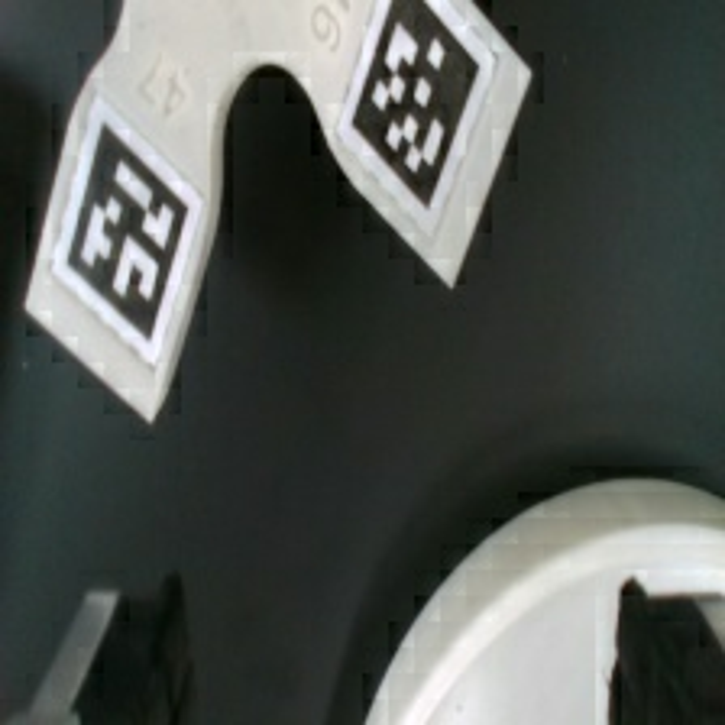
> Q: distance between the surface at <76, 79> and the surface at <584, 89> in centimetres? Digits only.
14.4
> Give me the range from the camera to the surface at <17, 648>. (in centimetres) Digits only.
17.1
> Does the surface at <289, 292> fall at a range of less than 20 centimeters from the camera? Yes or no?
Yes
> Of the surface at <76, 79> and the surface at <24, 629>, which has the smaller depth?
surface at <76, 79>
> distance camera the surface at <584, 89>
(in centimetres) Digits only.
14.8
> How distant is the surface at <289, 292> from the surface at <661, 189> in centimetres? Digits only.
11.3
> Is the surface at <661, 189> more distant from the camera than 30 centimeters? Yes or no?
No
